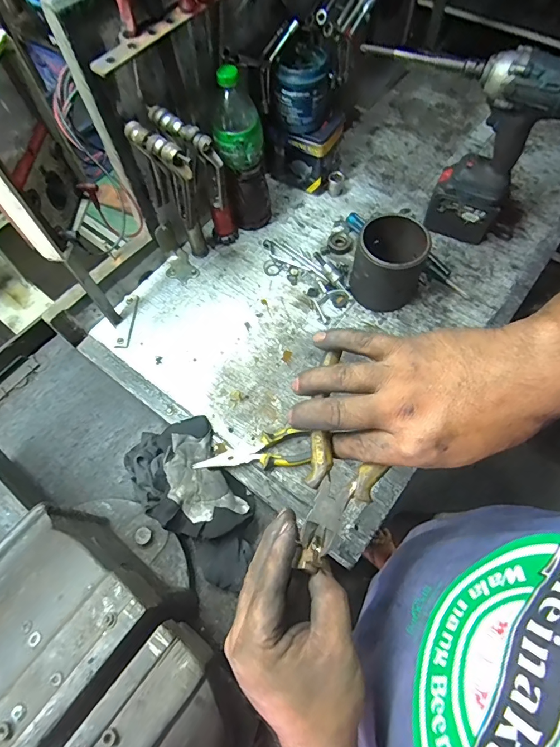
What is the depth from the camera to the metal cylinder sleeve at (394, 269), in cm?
67.7
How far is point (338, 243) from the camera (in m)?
0.767
